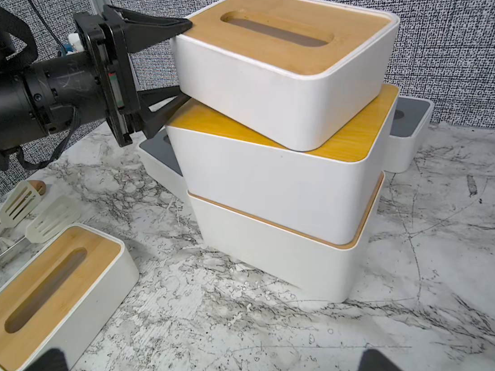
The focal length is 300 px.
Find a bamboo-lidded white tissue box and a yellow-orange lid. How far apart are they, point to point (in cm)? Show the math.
Bamboo-lidded white tissue box: at (281, 60), depth ≈ 22.2 cm
Yellow-orange lid: at (347, 146), depth ≈ 24.0 cm
Gap in the image plane ≈ 8.0 cm
Depth gap = 24.0 - 22.2 = 1.8 cm
Total distance = √(gap in the image plane² + depth gap²) = √(8.0² + 1.8²) = 8.2 cm
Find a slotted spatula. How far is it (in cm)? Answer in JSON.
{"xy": [61, 214], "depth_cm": 58.3}
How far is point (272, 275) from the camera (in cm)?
39.2
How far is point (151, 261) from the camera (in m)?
0.459
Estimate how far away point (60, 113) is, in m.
0.245
